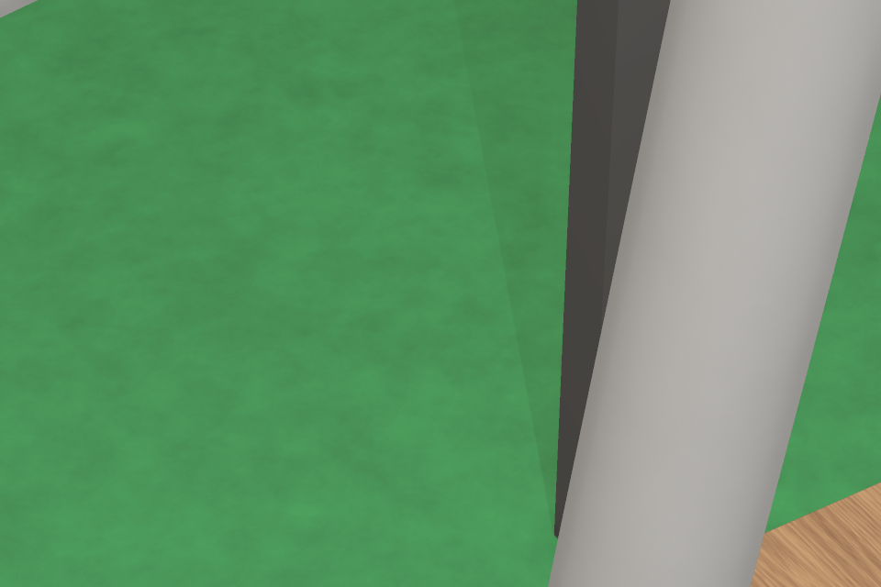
Q: I need to know which is nearer the camera, the spot at (273, 55) or the spot at (722, 28). Answer in a sentence.
A: The spot at (273, 55) and the spot at (722, 28) differ in depth, and the closer of them is the spot at (722, 28).
Q: Which is more close to camera, the spot at (26, 217) or the spot at (590, 275)? Answer in a sentence.
A: Depth-wise, of the spot at (26, 217) and the spot at (590, 275), the nearer is the spot at (590, 275).
Q: Depth comparison between the spot at (841, 95) and the spot at (855, 329): which is farther? Answer in a sentence.
A: For the spot at (841, 95) versus the spot at (855, 329), the deeper object is the spot at (855, 329).
Q: I'm checking: the spot at (751, 528) further than 2.9 m from the camera? (yes/no)
A: no
Q: What is the true 3D distance from the spot at (855, 329) to the spot at (273, 55) in m? Roughly is fine. Answer in a sentence.
A: The distance of the spot at (855, 329) from the spot at (273, 55) is about 0.8 m.
Q: Can you measure the spot at (722, 28) to the spot at (590, 275) in m? Roughly is fine. Answer in a sentence.
A: Going straight from the spot at (722, 28) to the spot at (590, 275) covers 1.6 m.
